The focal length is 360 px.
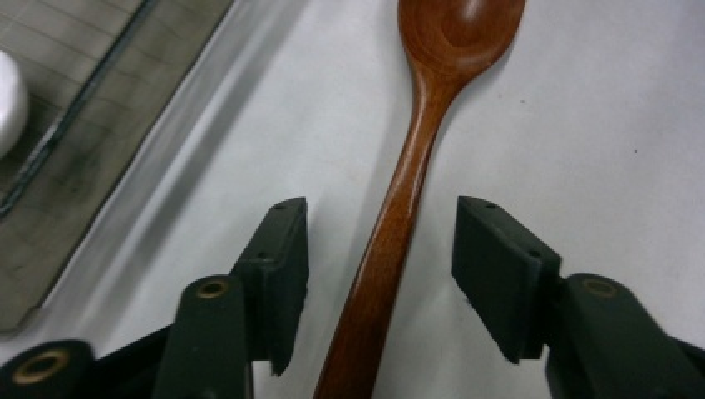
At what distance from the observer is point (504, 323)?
0.074 m

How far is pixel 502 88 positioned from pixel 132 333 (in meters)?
0.145

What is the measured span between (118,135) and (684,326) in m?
0.181

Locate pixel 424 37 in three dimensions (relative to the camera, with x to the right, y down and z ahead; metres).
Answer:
(0.024, -0.053, 0.117)

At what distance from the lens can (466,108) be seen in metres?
0.125

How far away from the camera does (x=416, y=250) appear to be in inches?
4.52

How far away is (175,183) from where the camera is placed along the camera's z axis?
118mm

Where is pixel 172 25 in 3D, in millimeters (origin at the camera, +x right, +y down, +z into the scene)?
(-53, -52, 106)

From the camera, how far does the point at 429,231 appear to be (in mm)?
116

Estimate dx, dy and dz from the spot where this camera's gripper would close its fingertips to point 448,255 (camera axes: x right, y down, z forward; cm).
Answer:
(2.1, 1.0, 0.1)

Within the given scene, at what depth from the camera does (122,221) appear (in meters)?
0.115

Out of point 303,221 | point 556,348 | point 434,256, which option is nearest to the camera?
point 556,348

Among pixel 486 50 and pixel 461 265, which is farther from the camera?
pixel 486 50

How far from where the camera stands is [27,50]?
12.5 cm

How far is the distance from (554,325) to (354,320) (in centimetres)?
5.5

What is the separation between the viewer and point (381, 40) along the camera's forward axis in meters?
0.130

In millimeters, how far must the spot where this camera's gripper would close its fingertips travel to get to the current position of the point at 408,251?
12

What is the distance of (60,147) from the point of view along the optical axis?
89 millimetres

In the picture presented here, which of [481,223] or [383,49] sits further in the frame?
[383,49]

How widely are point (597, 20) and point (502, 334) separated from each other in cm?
12.6

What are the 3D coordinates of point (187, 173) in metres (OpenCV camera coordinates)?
(-0.054, -0.009, 0.118)

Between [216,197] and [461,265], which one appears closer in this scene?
[461,265]

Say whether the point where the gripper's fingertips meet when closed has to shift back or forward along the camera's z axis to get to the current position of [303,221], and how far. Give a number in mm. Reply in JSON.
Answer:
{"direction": "back", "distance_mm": 21}

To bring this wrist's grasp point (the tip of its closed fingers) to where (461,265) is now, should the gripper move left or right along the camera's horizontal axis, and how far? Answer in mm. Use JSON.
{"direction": "right", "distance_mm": 19}

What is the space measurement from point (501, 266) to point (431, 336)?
4.5cm

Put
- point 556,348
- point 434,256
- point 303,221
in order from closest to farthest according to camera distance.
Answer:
point 556,348
point 303,221
point 434,256

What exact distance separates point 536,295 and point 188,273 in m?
0.097
